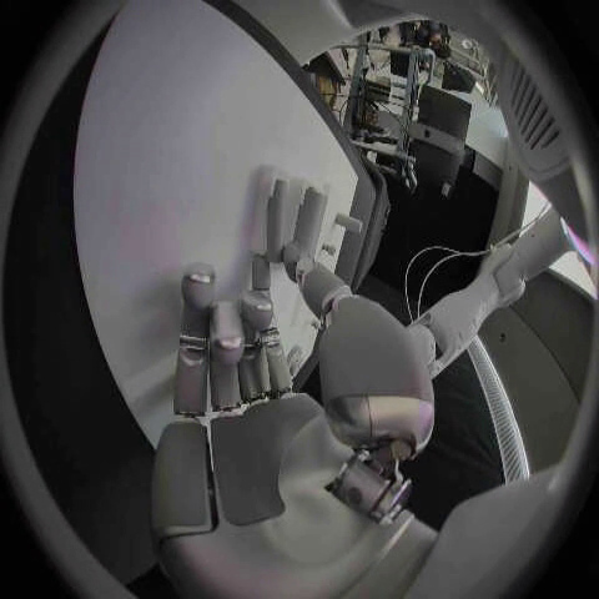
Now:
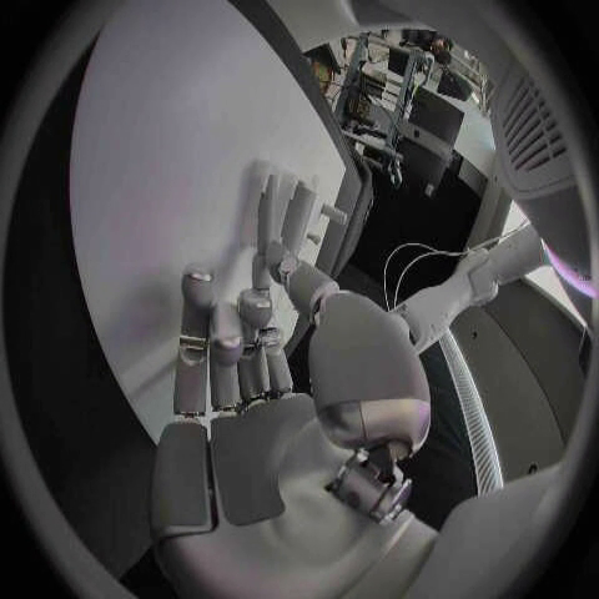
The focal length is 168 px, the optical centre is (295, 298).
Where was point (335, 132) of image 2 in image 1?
[342, 139]
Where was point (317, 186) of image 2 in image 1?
[329, 192]
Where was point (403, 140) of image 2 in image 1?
[414, 142]
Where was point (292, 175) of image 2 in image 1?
[301, 181]
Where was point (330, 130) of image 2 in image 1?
[337, 136]
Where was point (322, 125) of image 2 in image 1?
[328, 131]
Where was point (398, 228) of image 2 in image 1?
[417, 234]
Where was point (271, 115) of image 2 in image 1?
[271, 123]
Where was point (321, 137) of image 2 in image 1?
[328, 144]
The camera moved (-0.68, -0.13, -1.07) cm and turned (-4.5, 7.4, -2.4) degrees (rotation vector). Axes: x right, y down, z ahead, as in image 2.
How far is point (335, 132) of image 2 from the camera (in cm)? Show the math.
In image 1: (342, 139)
Lens distortion: too large to triangulate
Depth by eye ≈ 20.3 cm
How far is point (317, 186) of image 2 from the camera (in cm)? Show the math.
In image 1: (329, 192)
Lens distortion: too large to triangulate
Depth by eye ≈ 22.0 cm
